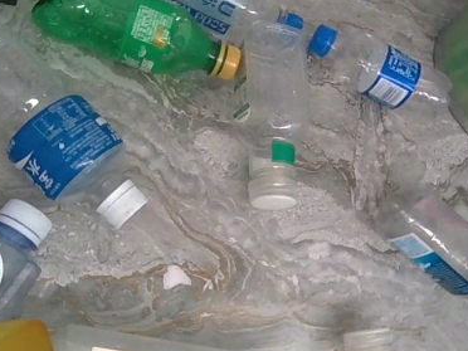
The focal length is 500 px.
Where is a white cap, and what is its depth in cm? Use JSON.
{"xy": [19, 215], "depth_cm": 30.6}
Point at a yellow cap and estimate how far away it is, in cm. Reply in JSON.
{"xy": [228, 62], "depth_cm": 42.3}
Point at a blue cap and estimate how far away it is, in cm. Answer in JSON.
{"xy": [323, 39], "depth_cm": 49.7}
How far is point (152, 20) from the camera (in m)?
0.381
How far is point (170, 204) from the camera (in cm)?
39.9
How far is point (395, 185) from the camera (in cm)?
51.8
